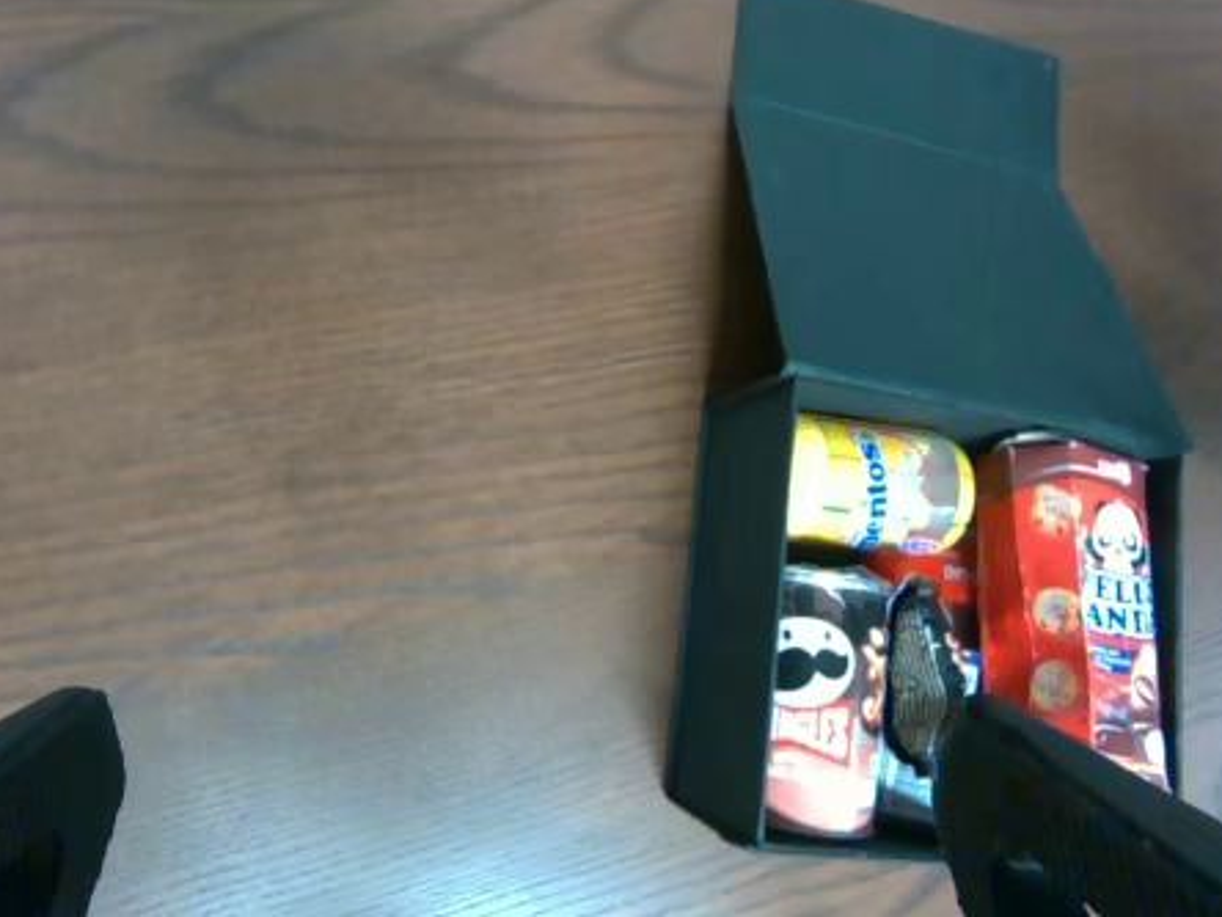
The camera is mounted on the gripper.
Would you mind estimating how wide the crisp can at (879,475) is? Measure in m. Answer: 0.050 m or so.
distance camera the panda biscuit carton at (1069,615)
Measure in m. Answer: Approximately 0.354 m.
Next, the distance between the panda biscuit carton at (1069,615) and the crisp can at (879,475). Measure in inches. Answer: Around 3.6 in, point to point.
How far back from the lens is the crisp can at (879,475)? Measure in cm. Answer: Approximately 36.6 cm.
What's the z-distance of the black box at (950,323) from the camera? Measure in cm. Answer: Roughly 39.1 cm.
